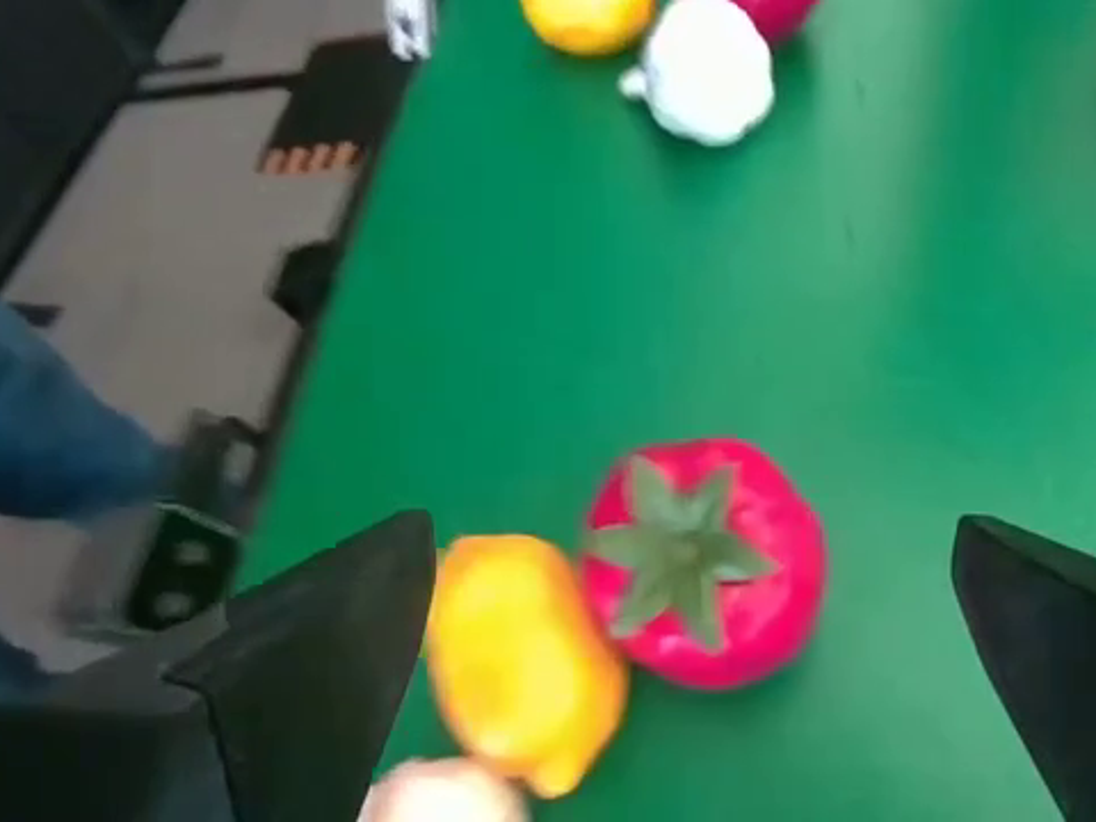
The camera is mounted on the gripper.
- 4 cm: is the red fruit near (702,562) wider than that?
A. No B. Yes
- B. Yes
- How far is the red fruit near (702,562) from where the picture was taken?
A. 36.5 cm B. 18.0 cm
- B. 18.0 cm
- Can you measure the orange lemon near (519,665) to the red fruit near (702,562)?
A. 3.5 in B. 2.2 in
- B. 2.2 in
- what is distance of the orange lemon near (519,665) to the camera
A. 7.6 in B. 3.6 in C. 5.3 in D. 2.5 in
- A. 7.6 in
